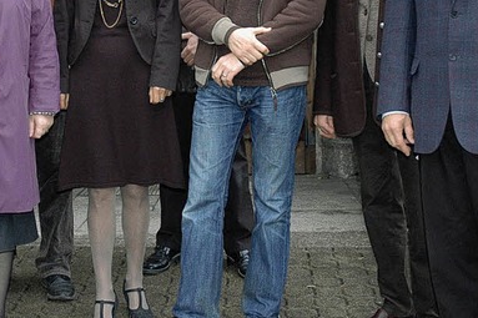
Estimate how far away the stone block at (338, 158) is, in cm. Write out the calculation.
Endpoints: (336, 138), (336, 178)
Physical size ≈ 28.7 cm
Apparent size = 178 - 138 = 40 px
Focal length ≈ 980 px
Depth = focal length · physical size / apparent size = 980 · 28.7 / 40 = 703.1 cm
